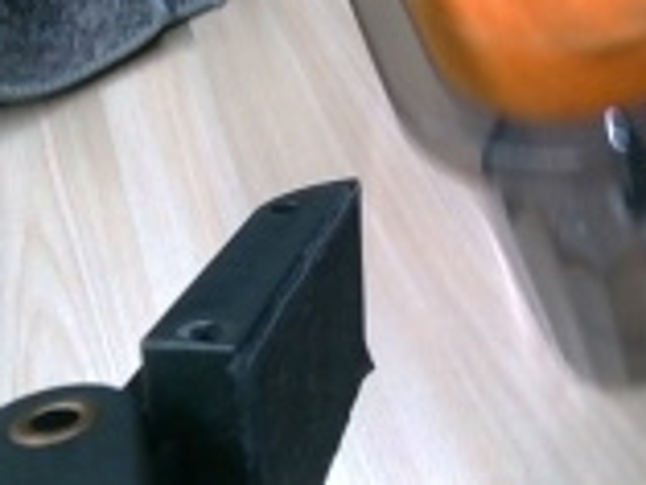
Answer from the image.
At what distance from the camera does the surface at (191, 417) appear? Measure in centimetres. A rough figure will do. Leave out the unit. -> 7
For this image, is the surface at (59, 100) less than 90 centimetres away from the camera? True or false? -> true
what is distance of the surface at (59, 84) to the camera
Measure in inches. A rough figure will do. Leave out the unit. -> 16
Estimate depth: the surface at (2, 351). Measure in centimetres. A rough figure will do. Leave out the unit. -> 34
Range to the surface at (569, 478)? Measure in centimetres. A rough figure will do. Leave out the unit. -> 24
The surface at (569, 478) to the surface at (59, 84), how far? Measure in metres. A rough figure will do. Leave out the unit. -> 0.27
